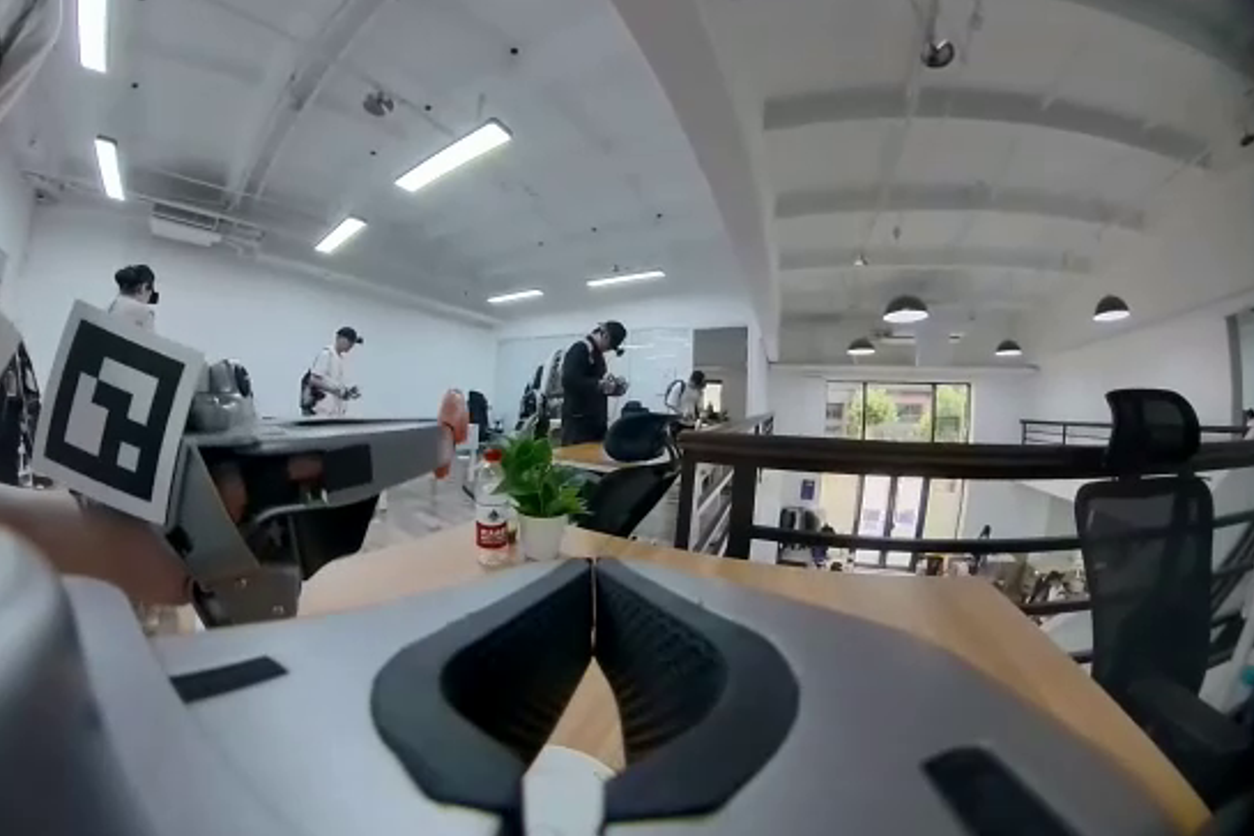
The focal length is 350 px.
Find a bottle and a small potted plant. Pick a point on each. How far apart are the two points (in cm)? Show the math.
Bottle: pixel (488, 477), depth: about 63.2 cm
Small potted plant: pixel (541, 489), depth: about 65.7 cm
Gap in the image plane: about 10.1 cm
Depth gap = 65.7 - 63.2 = 2.5 cm
Straight-line distance = sqrt(gap in the image plane^2 + depth gap^2) = sqrt(10.1^2 + 2.5^2) = 10.4 cm
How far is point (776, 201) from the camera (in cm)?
365.0
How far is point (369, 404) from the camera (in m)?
5.111
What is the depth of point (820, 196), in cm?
339.0
